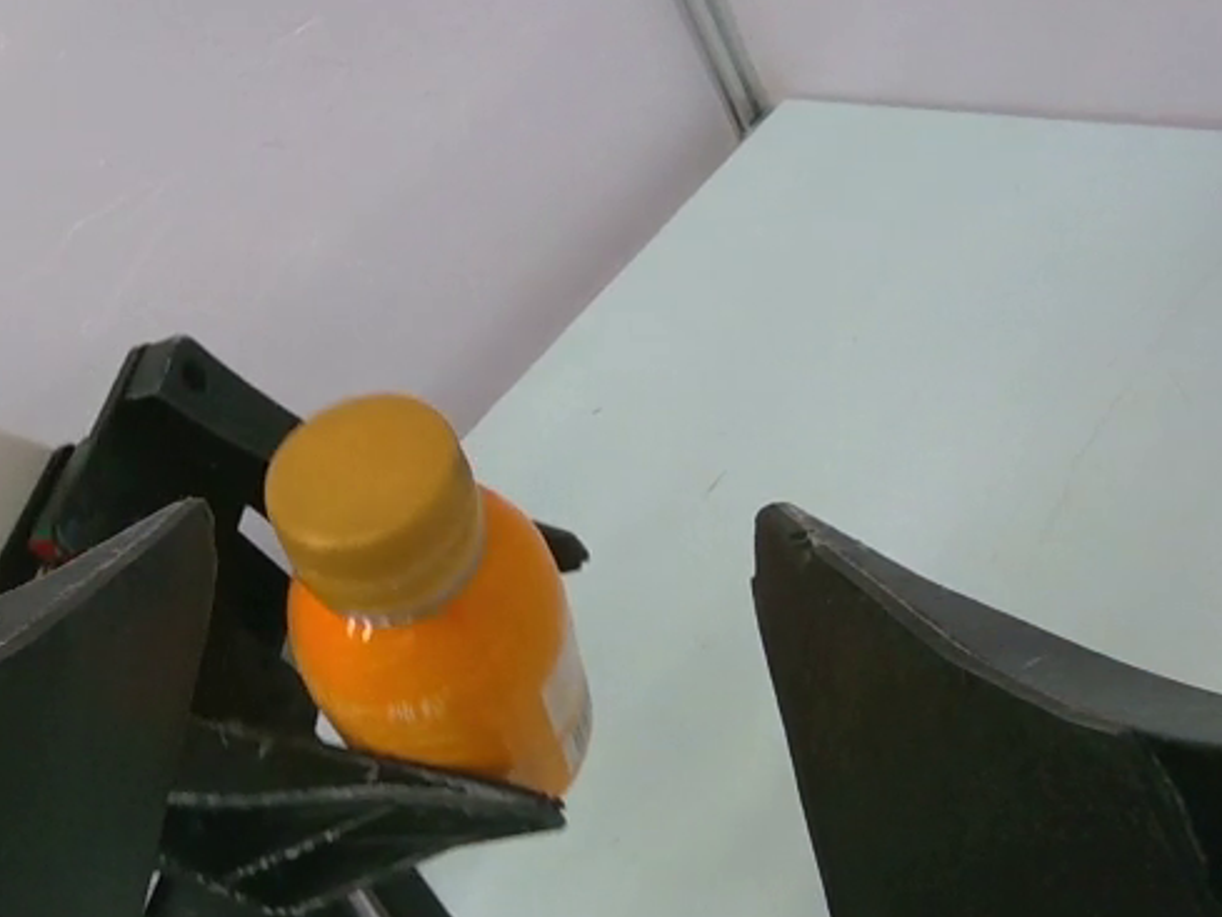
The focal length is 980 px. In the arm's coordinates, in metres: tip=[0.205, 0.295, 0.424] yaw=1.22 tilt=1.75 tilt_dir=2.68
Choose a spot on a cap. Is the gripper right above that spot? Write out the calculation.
Cap: at (373, 503)
Going straight down, the gripper lands: below the picture
Offset right in the picture: about -0.026 m
Offset up in the picture: about 0.024 m
Picture right, in the arm's axes = (cos(yaw), sin(yaw)) = (cos(1.22), sin(1.22)) = (0.344, 0.939)
Picture up, in the arm's axes = (-sin(yaw), cos(yaw)) = (-0.939, 0.344)
Move = offset right * picture right + offset up * picture up = -0.026 * (0.344, 0.939) + 0.024 * (-0.939, 0.344) = (-0.031, -0.016) m
Goal = tip + move = (0.205, 0.295) + (-0.031, -0.016) = (0.174, 0.279) m
Distance to move = sqrt((-0.031)^2 + (-0.016)^2) = 0.035 m
Lined up (within 0.02 m)? 0.035 >= 0.02, so no
